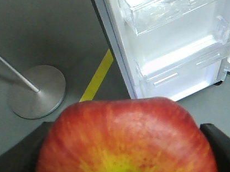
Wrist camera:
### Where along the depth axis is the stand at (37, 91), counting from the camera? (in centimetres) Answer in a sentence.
That's 132.2 centimeters.

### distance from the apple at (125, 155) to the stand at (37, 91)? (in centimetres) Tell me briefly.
Close to 128.7 centimeters.

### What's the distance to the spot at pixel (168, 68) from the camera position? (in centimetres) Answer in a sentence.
The camera is 75.6 centimeters from the spot at pixel (168, 68).

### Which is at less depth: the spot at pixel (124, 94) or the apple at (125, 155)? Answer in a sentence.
The apple at (125, 155) is in front.

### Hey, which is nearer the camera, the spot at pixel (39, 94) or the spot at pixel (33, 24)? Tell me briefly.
Closer: the spot at pixel (39, 94)

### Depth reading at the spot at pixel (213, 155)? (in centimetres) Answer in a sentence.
Its depth is about 9.6 centimeters.

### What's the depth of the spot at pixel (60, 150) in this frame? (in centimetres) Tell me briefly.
Roughly 9.1 centimeters from the viewpoint.

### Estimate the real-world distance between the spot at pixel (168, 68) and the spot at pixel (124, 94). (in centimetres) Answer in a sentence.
The distance is about 51.8 centimeters.

